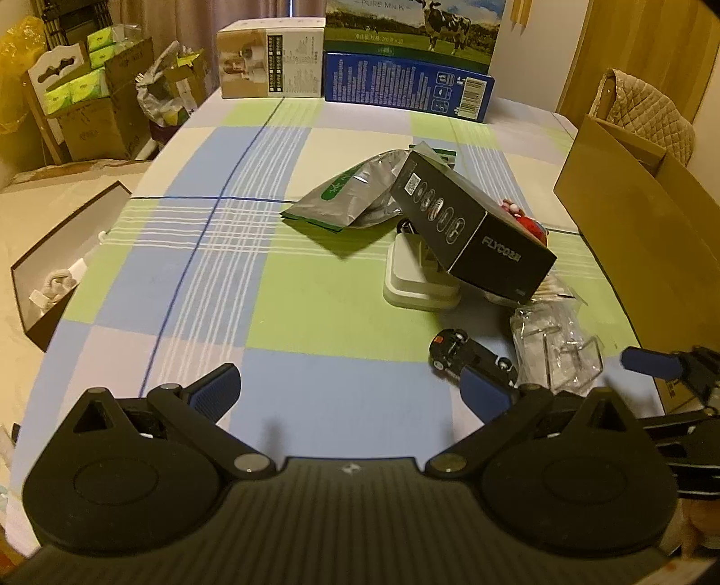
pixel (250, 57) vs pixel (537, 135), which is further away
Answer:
pixel (537, 135)
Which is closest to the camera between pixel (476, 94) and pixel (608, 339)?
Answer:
pixel (608, 339)
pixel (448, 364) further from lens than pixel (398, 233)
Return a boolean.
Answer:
false
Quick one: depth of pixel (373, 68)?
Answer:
about 456mm
